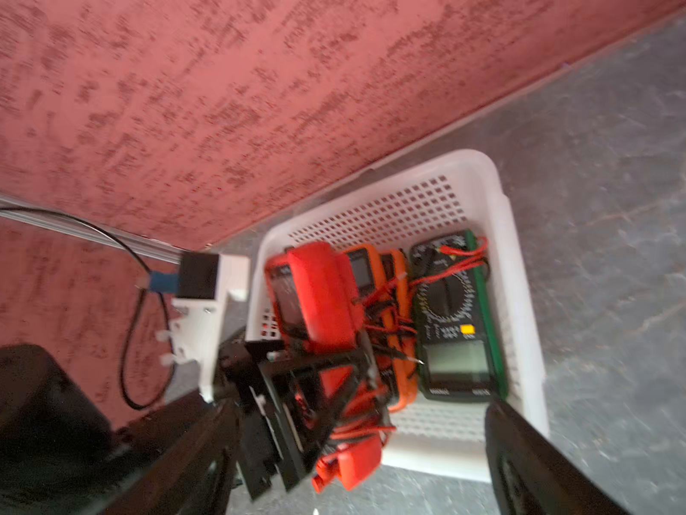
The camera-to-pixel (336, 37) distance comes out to 13.3 inches.
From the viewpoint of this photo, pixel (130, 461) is 6.8 inches away.
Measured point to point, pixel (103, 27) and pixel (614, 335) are 23.9 inches apart.
